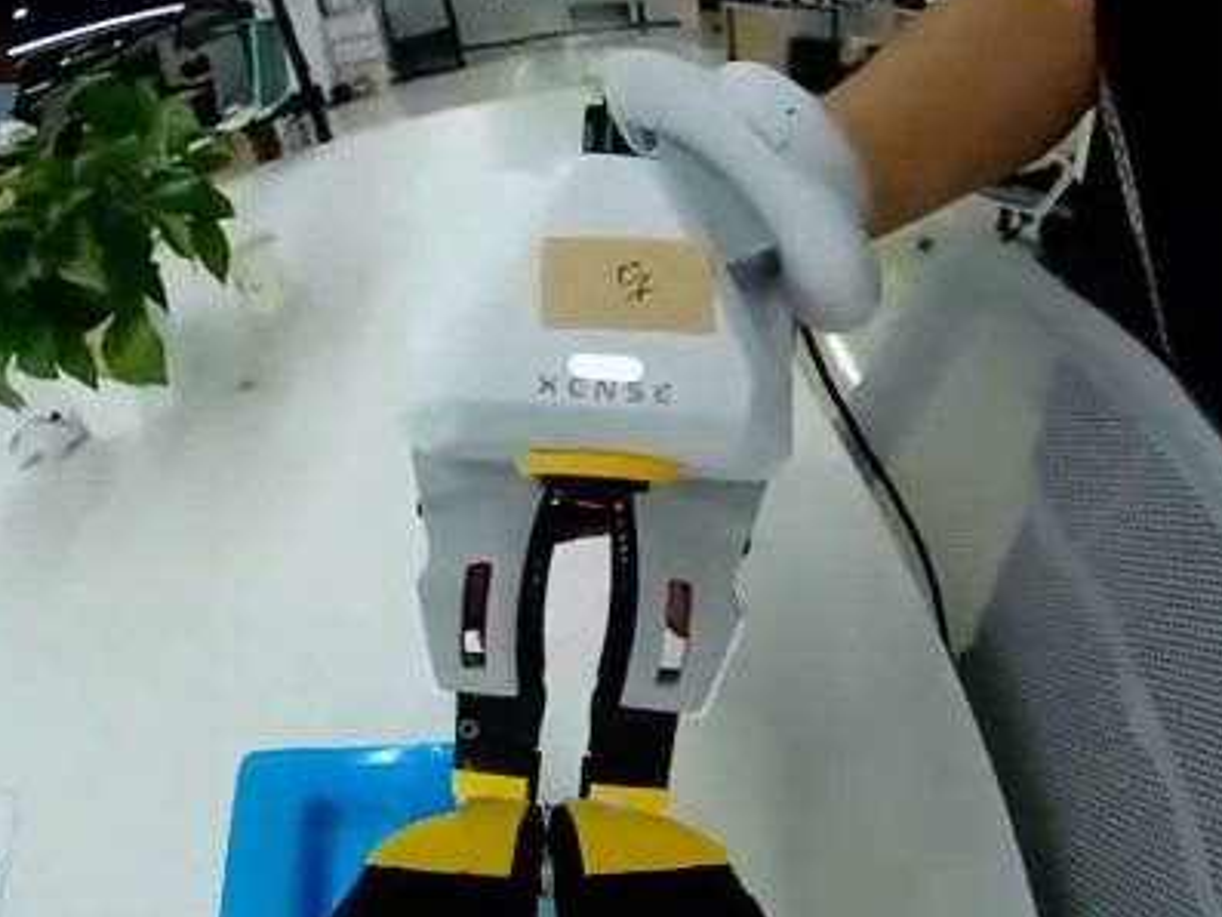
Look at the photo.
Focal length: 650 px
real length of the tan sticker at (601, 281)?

1.0 in

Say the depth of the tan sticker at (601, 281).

3.6 in

